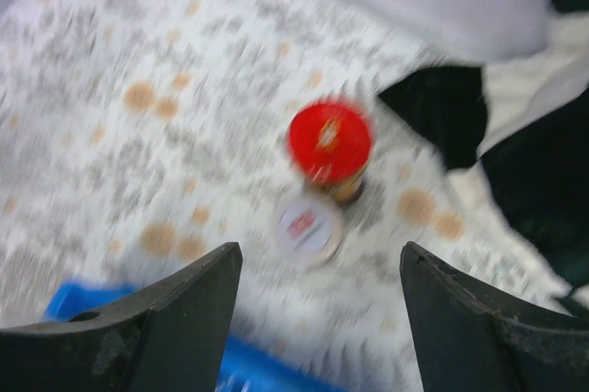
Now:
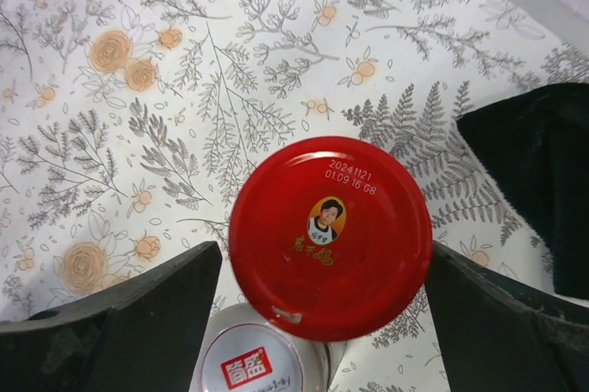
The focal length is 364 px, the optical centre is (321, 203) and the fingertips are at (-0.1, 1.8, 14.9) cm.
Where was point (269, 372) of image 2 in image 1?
[315, 220]
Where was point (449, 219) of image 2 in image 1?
[384, 153]
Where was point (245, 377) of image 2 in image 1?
[304, 225]
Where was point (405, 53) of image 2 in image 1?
[338, 62]
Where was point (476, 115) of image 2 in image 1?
[385, 91]
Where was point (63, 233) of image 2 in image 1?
[137, 220]
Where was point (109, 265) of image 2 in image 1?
[176, 232]
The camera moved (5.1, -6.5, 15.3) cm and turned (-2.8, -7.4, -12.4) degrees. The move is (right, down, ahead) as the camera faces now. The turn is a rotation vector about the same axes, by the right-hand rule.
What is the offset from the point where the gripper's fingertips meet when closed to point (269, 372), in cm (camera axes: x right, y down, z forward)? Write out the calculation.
Match in image 1: (315, 220)
Lens distortion: small
Corrected for the turn = (315, 220) rotated by (2.8, 7.4, 12.4) degrees = (360, 206)
Shift in y = 206 - 372 = -166 px
Pixels from centre = 206 - 203 = 3 px
Depth = (focal length × move down - pixels from centre × move ahead) / shift = (364 × (-6.5) - 3 × 15.3) / (-166) = (-2366 - 45.9) / (-166) = -2411.9 / (-166) = 14.5 cm
Right of the camera = (x - centre x) × depth / focal length = (269 - 321) × 14.5 / 364 = -2.1 cm
Down from the camera = (y - centre y) × depth / focal length = (372 - 203) × 14.5 / 364 = 6.7 cm
From the fingertips = (right, down, depth) - fingertips = (-2.1, 6.7, 14.5) - (-0.1, 1.8, 14.9) = (-2.0, 4.9, -0.4) cm
If I closed now, would that point be between the fingertips? no
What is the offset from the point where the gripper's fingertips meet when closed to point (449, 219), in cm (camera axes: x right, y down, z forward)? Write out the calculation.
Match in image 1: (384, 153)
Lens distortion: small
Corrected for the turn = (384, 153) rotated by (2.8, 7.4, 12.4) degrees = (446, 153)
Shift in y = 153 - 219 = -66 px
Pixels from centre = 153 - 203 = -50 px
Depth = (focal length × move down - pixels from centre × move ahead) / shift = (364 × (-6.5) - (-50) × 15.3) / (-66) = (-2366 - (-765)) / (-66) = -1601 / (-66) = 24.3 cm
Right of the camera = (x - centre x) × depth / focal length = (449 - 321) × 24.3 / 364 = 8.5 cm
Down from the camera = (y - centre y) × depth / focal length = (219 - 203) × 24.3 / 364 = 1.1 cm
From the fingertips = (right, down, depth) - fingertips = (8.5, 1.1, 24.3) - (-0.1, 1.8, 14.9) = (8.6, -0.7, 9.4) cm
If I closed now, would that point be between the fingertips? no
